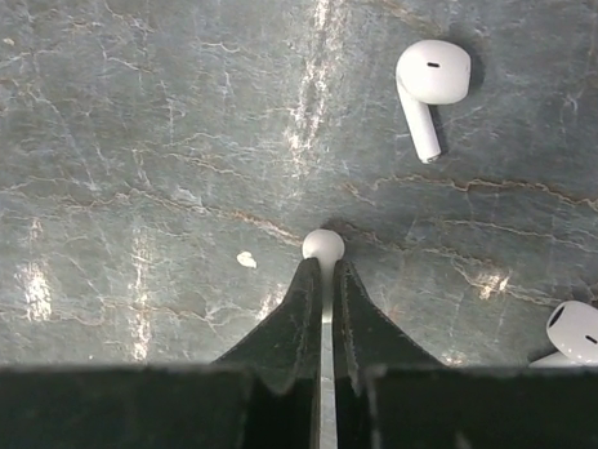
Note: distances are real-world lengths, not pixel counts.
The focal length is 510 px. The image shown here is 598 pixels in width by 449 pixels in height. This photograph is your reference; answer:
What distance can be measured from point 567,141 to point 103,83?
14.4cm

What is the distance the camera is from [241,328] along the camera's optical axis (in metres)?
0.193

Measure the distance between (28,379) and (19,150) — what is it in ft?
0.627

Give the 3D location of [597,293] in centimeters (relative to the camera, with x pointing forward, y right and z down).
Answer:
(13.3, 8.2, 1.9)

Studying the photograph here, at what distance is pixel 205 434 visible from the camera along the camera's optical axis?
3.3 centimetres

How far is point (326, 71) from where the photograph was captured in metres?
0.137

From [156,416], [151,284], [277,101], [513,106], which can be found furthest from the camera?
[151,284]

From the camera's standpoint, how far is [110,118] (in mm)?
176

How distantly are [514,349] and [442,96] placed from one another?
3.24 inches

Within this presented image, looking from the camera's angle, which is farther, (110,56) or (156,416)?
(110,56)

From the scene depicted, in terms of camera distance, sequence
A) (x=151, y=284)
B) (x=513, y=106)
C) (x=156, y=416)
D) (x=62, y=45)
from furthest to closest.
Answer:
(x=151, y=284) → (x=62, y=45) → (x=513, y=106) → (x=156, y=416)

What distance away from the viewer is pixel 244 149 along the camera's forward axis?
15.9 centimetres

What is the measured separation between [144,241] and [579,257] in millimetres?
147

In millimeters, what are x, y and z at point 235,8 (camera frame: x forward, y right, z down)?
(141, -18, -61)

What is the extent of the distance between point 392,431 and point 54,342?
0.817ft

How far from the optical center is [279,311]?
0.346ft

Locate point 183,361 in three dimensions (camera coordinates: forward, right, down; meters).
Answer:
(0.215, -0.047, 0.057)

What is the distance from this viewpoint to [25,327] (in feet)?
0.824

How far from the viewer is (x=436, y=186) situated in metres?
0.139

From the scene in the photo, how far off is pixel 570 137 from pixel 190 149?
0.114 metres

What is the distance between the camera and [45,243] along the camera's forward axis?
0.715 feet

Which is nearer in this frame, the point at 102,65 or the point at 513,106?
the point at 513,106

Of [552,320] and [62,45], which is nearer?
[552,320]
